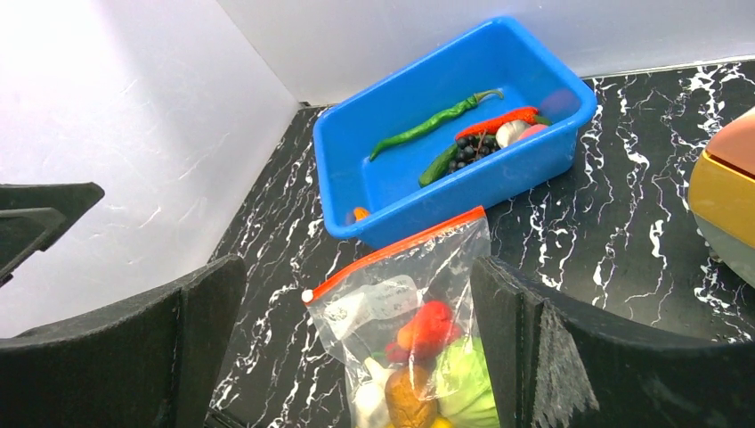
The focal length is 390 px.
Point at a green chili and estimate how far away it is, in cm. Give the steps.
Pixel: (467, 104)
Endpoints: (372, 151), (498, 91)
Size in the image = √((498 - 372)² + (151 - 91)²) = 140 px
Actual size ≈ 26.3 cm
Distance = focal length · actual size / size in the image = 390 · 26.3 / 140 = 73.3 cm
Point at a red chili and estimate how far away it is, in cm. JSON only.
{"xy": [525, 113], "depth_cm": 61.7}
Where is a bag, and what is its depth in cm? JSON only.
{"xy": [392, 308], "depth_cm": 48.1}
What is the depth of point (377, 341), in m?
0.485
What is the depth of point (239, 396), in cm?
62.2
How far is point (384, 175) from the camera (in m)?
0.744
